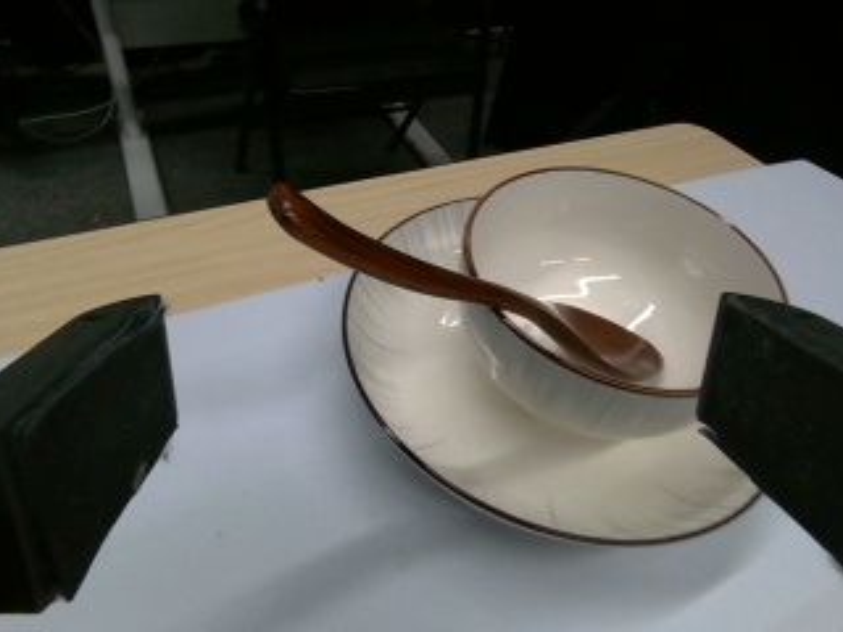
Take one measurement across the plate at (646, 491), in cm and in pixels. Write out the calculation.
Real size ~ 14.1 cm
Opposite edges: (343, 343), (712, 525)
Apparent size = sqrt((712 - 343)**2 + (525 - 343)**2) = 411 px
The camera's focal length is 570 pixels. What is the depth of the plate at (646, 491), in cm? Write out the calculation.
Distance = focal length * real size / apparent size = 570 * 14.1 / 411 = 19.6 cm
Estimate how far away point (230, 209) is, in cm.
35.5
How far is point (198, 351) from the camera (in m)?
0.25
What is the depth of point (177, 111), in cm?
158.0
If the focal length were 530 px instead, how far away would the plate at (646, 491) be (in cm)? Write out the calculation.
Distance = focal length * real size / apparent size = 530 * 14.1 / 411 = 18.2 cm
